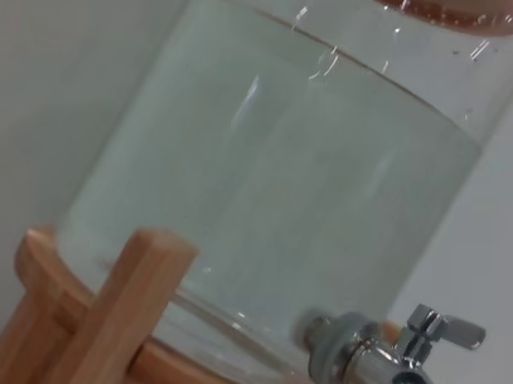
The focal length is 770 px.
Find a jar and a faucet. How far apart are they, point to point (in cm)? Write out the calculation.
Jar: pixel (332, 81), depth ≈ 27.9 cm
Faucet: pixel (352, 358), depth ≈ 28.7 cm
Offset across the image ≈ 10.3 cm
Depth offset = 28.7 - 27.9 = 0.8 cm
Total distance = √(offset across the image² + depth offset²) = √(10.3² + 0.8²) = 10.3 cm
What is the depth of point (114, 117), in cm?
45.7
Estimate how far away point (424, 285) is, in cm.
59.9
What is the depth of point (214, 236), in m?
0.292
